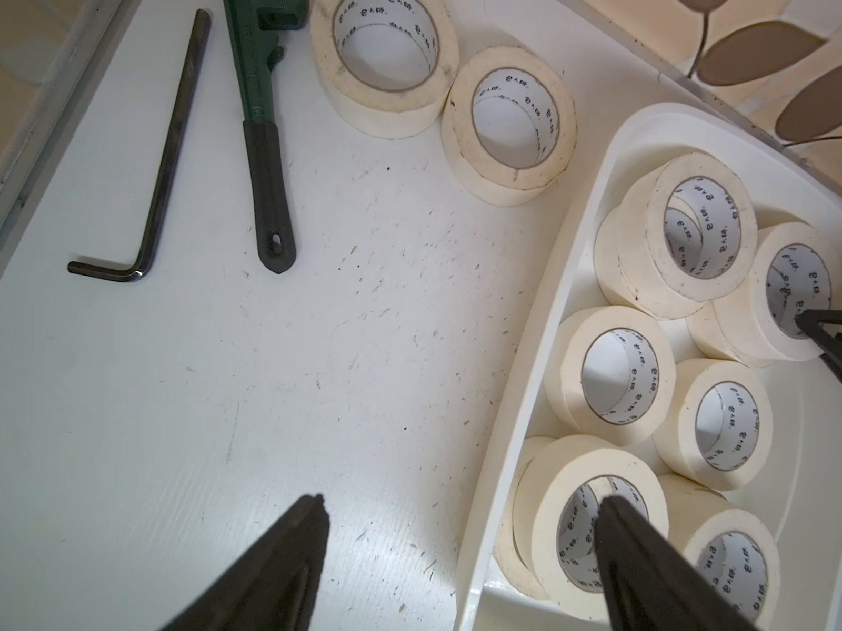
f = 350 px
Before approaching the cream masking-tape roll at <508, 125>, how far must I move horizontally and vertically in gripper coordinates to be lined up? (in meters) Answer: right: 0.043, then up: 0.085
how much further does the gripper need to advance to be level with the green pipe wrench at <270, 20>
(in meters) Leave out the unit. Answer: 0.279
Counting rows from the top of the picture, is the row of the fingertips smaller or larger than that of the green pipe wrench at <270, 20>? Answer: larger
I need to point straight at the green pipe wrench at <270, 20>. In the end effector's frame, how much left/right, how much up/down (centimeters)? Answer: left: 15.0, then up: 15.5
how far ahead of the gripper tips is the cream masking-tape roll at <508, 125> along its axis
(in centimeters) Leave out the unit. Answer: 30.8
